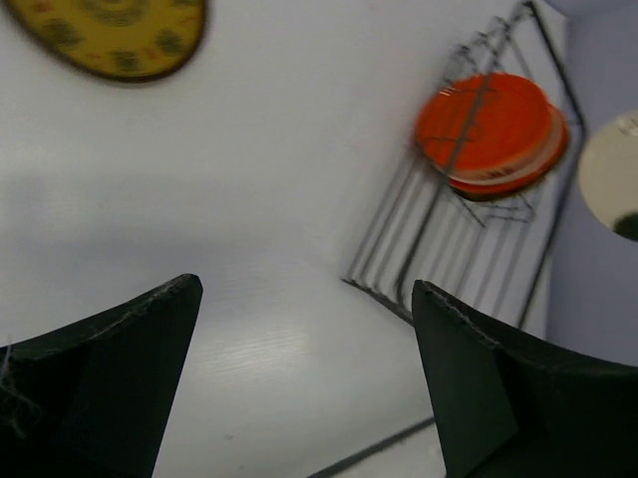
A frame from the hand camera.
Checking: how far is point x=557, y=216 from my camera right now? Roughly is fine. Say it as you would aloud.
Eighty centimetres.
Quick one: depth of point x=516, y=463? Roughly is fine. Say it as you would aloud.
Seven centimetres.
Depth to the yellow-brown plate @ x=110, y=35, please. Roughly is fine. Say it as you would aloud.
Twenty-eight centimetres.
